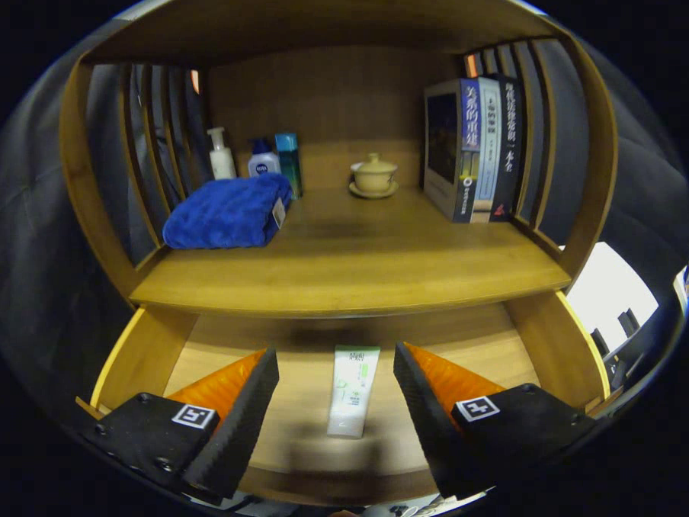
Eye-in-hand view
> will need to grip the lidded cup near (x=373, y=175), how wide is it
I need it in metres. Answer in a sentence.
For the lidded cup near (x=373, y=175), the width is 0.081m.
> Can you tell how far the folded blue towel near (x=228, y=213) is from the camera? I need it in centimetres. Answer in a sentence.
From where the picture was taken, the folded blue towel near (x=228, y=213) is about 31.5cm away.
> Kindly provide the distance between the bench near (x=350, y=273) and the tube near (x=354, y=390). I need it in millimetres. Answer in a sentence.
Measured in 3D, the distance from the bench near (x=350, y=273) to the tube near (x=354, y=390) is 159mm.
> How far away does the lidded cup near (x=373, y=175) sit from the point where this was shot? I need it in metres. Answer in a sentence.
The camera sees the lidded cup near (x=373, y=175) at a depth of 0.416m.
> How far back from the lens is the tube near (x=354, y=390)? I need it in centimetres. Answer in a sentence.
The estimated depth of the tube near (x=354, y=390) from the camera is 24.9cm.
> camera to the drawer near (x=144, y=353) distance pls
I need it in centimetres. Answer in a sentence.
The range from the camera to the drawer near (x=144, y=353) is 23.1cm.
